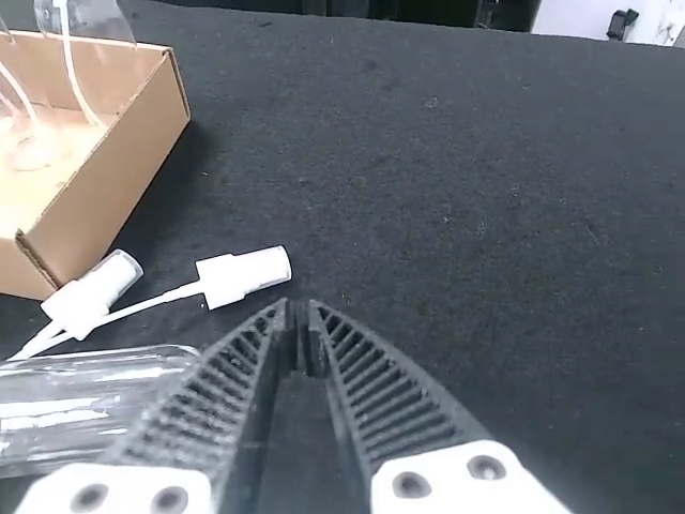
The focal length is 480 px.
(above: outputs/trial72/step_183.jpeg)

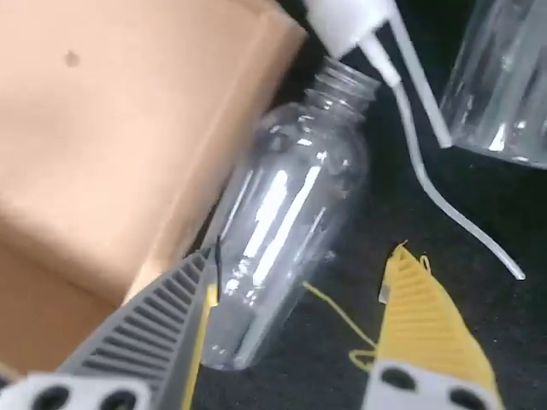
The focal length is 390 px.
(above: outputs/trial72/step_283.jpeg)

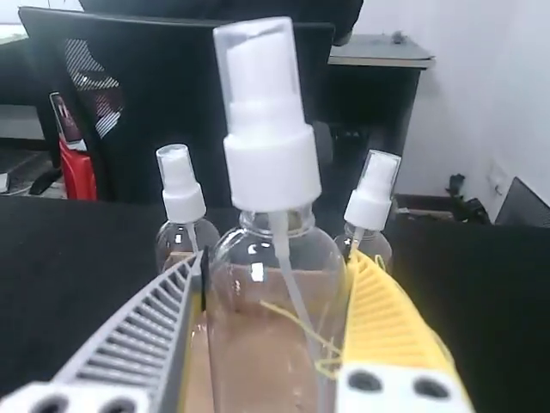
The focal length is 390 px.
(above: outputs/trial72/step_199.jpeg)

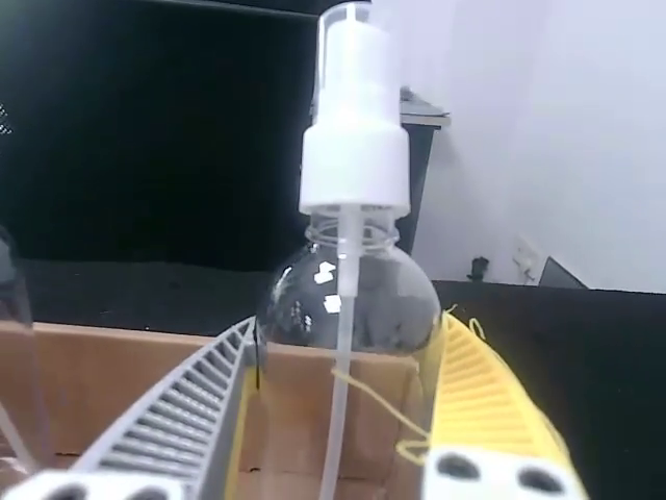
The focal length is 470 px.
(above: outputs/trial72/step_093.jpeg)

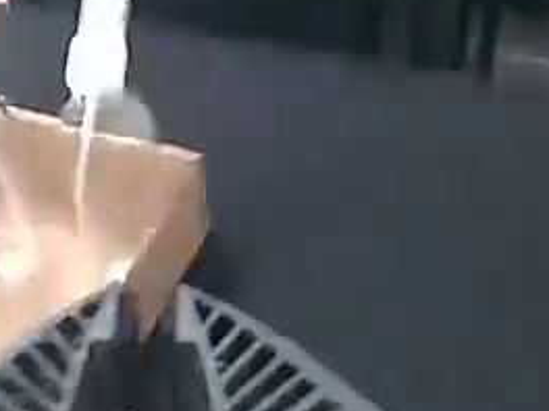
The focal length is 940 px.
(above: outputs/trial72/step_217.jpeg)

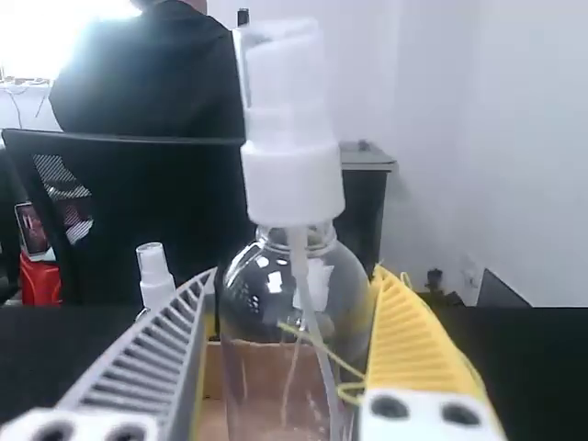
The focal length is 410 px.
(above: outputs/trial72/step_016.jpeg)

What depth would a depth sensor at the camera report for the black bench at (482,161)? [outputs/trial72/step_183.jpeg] around 28.6 cm
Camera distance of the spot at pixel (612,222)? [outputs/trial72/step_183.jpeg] around 25.5 cm
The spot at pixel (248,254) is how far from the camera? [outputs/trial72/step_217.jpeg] around 41.6 cm
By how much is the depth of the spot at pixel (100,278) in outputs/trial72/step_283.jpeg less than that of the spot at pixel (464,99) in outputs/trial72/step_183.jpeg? 7.2 cm
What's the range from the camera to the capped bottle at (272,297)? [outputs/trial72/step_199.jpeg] around 10.8 cm
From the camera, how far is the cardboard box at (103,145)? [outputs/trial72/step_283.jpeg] around 21.7 cm
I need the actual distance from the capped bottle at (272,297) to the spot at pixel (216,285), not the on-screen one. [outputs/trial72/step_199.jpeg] around 1.8 cm
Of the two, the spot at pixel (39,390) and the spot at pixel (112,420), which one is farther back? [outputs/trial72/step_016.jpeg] the spot at pixel (39,390)
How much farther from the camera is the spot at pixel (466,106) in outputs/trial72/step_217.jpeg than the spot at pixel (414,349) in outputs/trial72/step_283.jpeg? 39.1 cm
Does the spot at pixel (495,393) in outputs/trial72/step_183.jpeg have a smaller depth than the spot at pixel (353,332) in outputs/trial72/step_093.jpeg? no
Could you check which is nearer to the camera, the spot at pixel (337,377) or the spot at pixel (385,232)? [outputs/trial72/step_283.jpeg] the spot at pixel (385,232)
